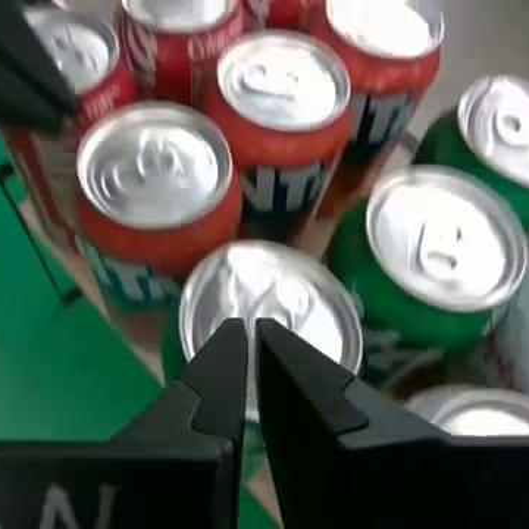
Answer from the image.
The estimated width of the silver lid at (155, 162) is 5.3 cm.
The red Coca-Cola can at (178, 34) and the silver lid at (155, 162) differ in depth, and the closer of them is the silver lid.
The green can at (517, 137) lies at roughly 17.8 cm from the camera.
